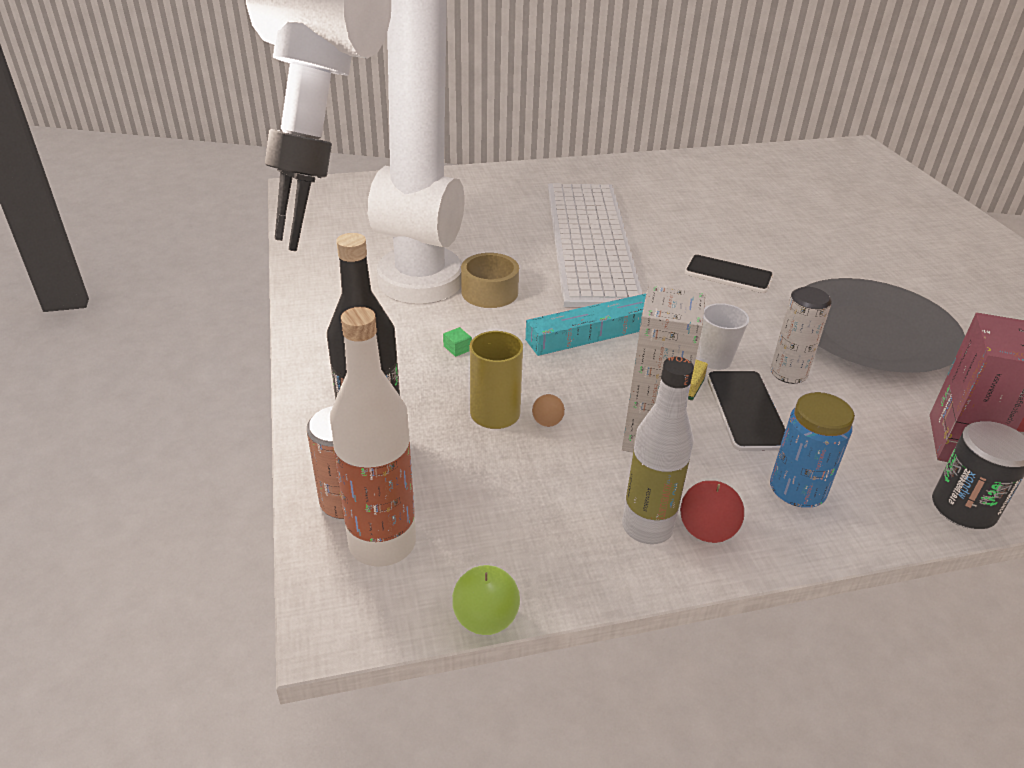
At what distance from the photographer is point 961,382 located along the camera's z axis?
1011 mm

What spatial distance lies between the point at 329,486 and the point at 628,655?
3.784 ft

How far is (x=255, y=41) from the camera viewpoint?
3.70 meters

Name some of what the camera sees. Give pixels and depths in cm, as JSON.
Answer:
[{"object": "can", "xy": [800, 334], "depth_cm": 110.6}, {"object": "bottle", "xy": [660, 458], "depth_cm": 84.1}]

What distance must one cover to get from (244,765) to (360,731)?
0.23 meters

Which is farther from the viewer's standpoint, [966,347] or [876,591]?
[876,591]

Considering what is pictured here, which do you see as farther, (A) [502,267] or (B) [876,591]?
(B) [876,591]

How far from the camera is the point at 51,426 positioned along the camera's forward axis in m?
2.38

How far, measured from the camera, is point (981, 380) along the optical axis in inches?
37.82

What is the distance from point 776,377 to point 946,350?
274mm

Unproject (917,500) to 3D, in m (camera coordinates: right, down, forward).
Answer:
(0.491, 0.141, 0.988)

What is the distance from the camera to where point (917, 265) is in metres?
1.44

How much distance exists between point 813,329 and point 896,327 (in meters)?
0.26

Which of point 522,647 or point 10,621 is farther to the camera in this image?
point 10,621

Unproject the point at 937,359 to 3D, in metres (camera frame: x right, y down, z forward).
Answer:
(0.622, -0.036, 1.192)

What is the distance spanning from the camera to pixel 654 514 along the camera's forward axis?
89.2 centimetres

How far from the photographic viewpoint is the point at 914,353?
48.09 inches

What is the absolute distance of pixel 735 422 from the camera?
108.0 cm
